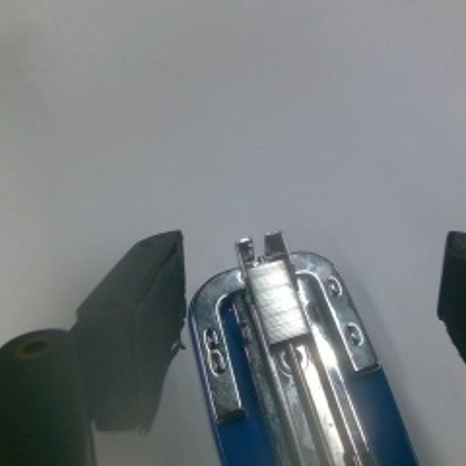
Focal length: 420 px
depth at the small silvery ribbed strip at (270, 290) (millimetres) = 123
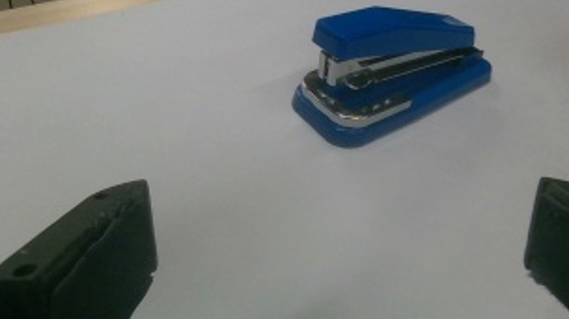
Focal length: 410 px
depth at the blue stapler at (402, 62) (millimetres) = 237
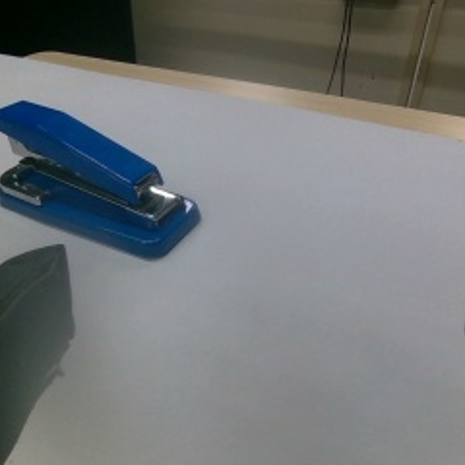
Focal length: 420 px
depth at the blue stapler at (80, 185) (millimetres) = 247
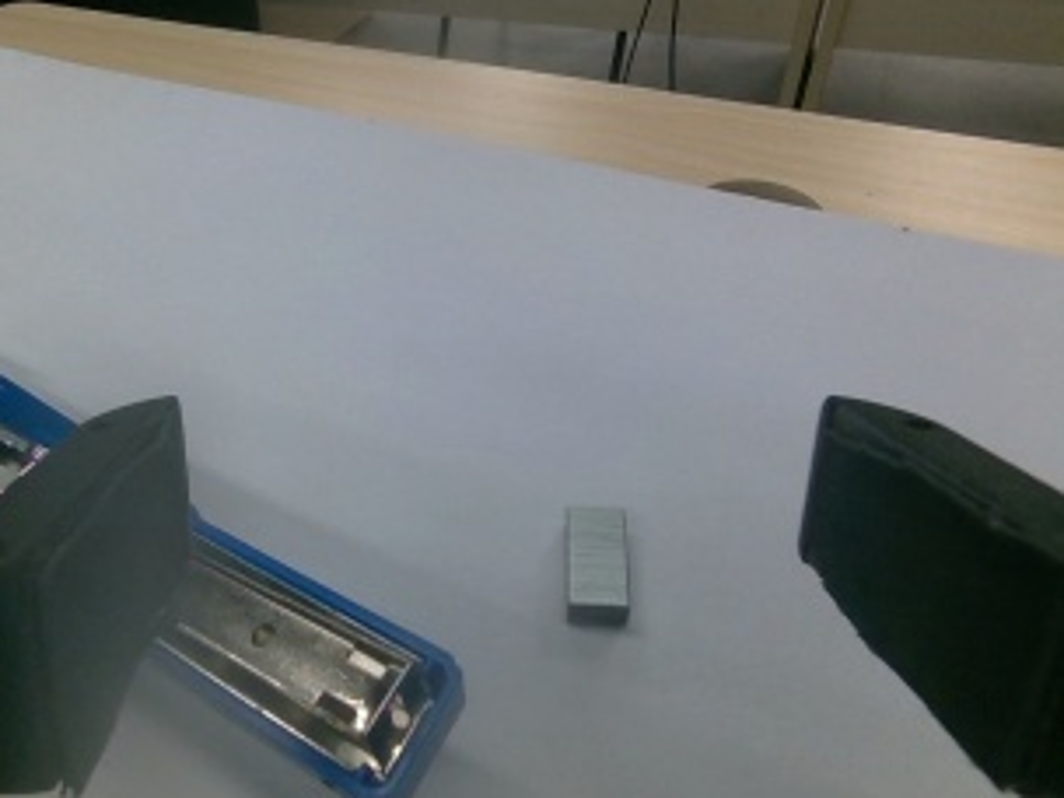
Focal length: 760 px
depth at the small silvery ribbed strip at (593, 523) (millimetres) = 167
